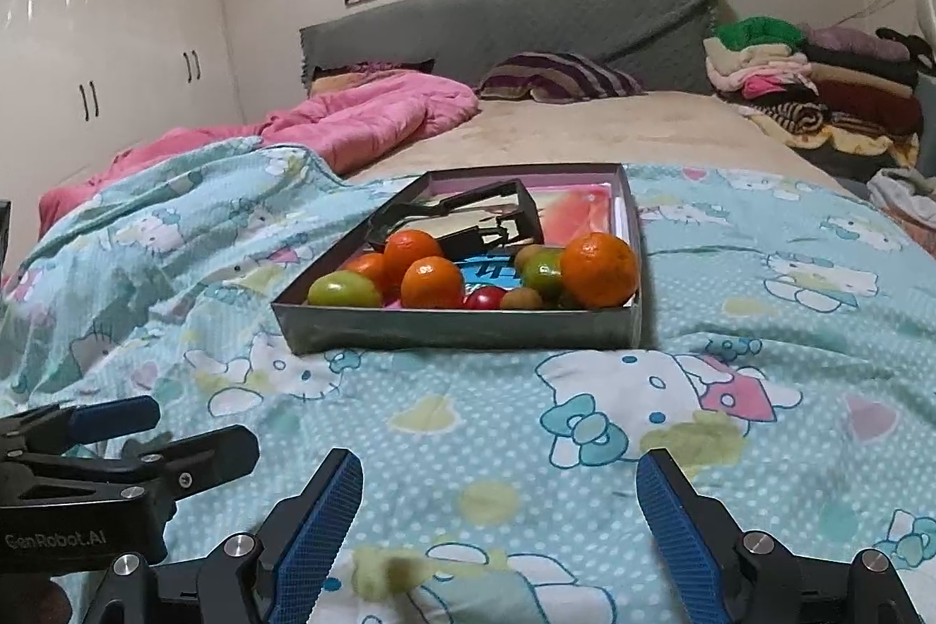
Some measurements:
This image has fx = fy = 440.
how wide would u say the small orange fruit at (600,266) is Approximately 37 millimetres.
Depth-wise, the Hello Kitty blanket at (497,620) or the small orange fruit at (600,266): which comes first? The Hello Kitty blanket is nearer.
